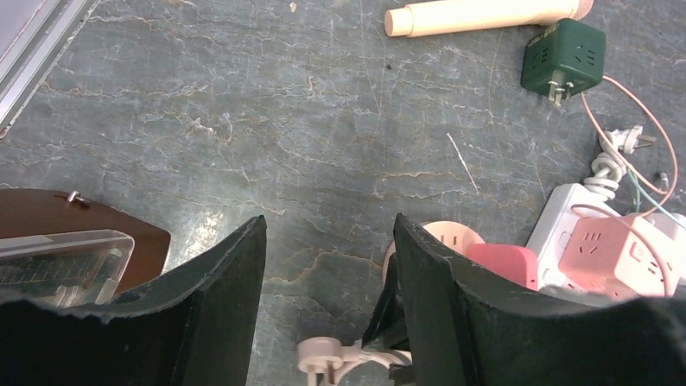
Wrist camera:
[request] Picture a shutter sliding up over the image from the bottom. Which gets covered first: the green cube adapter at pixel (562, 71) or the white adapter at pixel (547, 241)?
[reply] the white adapter
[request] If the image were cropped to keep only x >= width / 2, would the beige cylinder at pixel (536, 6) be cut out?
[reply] no
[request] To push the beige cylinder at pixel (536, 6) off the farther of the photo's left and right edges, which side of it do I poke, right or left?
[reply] right
